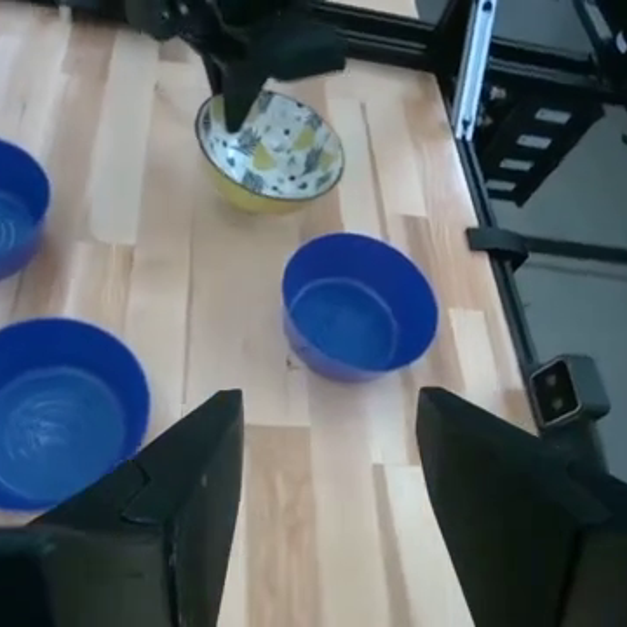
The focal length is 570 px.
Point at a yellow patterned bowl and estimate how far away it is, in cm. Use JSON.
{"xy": [277, 159], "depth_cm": 47.8}
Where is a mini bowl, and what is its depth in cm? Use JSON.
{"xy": [42, 397], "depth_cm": 37.1}
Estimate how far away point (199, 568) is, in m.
0.071
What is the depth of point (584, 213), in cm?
207.8
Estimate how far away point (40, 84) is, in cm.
52.9
